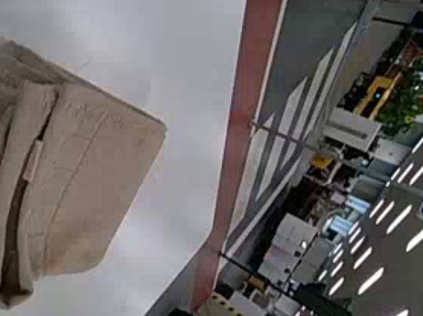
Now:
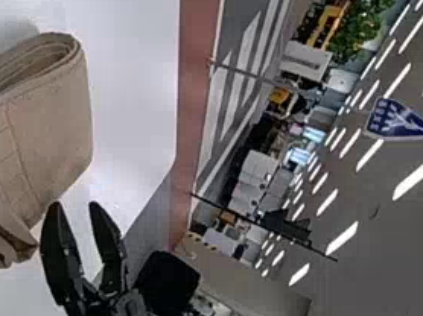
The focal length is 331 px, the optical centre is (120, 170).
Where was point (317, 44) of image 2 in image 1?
[365, 113]
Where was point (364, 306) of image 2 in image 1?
out of view
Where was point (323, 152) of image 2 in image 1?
[367, 224]
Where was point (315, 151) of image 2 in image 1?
[358, 221]
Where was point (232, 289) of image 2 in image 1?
out of view
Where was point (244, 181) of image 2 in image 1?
[277, 245]
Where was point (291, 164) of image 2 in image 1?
[330, 233]
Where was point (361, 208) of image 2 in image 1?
[411, 295]
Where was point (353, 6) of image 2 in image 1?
[405, 79]
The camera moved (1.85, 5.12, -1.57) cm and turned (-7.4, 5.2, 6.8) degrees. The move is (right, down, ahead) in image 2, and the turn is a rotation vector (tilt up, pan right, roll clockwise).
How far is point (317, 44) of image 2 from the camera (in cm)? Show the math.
Same point in image 1: (365, 113)
Lens distortion: small
Corrected for the turn = (365, 113) rotated by (7.4, -5.2, -6.8) degrees = (318, 46)
Disparity in y = 46 - 44 = 2 px, too small to triangulate
Estimated depth ≈ 720.0 cm
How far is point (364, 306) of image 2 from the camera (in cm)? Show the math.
Same point in image 1: out of view, so can't triangulate
Estimated depth ≈ 362.7 cm
